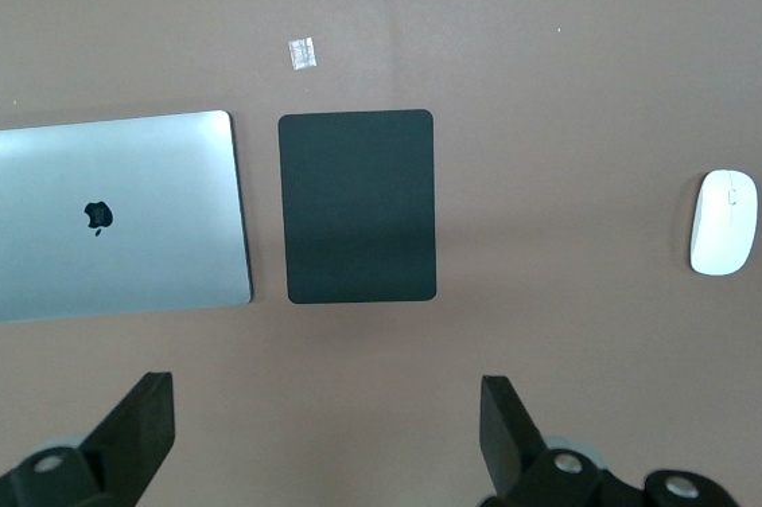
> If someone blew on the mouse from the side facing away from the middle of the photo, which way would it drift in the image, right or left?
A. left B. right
A
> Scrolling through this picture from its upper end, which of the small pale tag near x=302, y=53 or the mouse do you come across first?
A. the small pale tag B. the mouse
A
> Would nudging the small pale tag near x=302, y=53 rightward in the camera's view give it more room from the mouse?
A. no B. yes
A
